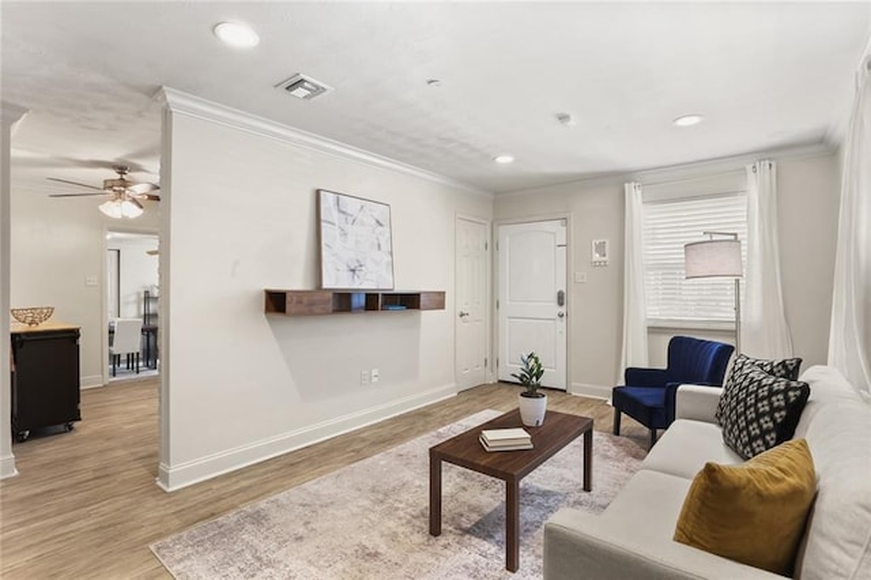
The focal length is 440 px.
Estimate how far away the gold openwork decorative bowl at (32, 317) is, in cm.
385.5
